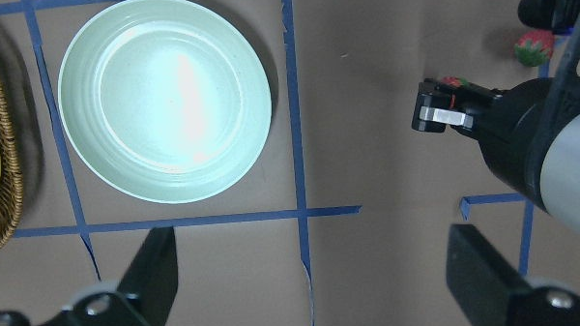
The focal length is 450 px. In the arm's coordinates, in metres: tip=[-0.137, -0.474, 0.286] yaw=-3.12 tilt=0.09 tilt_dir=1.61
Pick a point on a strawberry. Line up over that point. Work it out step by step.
Strawberry: at (534, 48)
Where the gripper would land: (296, 79)
Offset right in the picture ~ 0.209 m
Offset up in the picture ~ 0.030 m
Picture right, in the arm's axes = (cos(yaw), sin(yaw)) = (cos(-3.12), sin(-3.12)) = (-1.000, -0.022)
Picture up, in the arm's axes = (-sin(yaw), cos(yaw)) = (0.022, -1.000)
Move = offset right * picture right + offset up * picture up = 0.209 * (-1.000, -0.022) + 0.030 * (0.022, -1.000) = (-0.208, -0.035) m
Goal = tip + move = (-0.137, -0.474) + (-0.208, -0.035) = (-0.345, -0.509) m
Length of the move = sqrt((-0.208)**2 + (-0.035)**2) = 0.211 m
Lined up before the move (within 0.02 m)? 0.211 >= 0.02, so no
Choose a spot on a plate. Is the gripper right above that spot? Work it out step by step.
Plate: at (164, 95)
Where the gripper would land: (296, 79)
Offset right in the picture ~ -0.126 m
Offset up in the picture ~ -0.012 m
Picture right, in the arm's axes = (cos(yaw), sin(yaw)) = (cos(-3.12), sin(-3.12)) = (-1.000, -0.022)
Picture up, in the arm's axes = (-sin(yaw), cos(yaw)) = (0.022, -1.000)
Move = offset right * picture right + offset up * picture up = -0.126 * (-1.000, -0.022) + (-0.012) * (0.022, -1.000) = (0.126, 0.015) m
Goal = tip + move = (-0.137, -0.474) + (0.126, 0.015) = (-0.011, -0.459) m
Length of the move = sqrt(0.126**2 + 0.015**2) = 0.127 m
Lined up (within 0.02 m)? 0.127 >= 0.02, so no
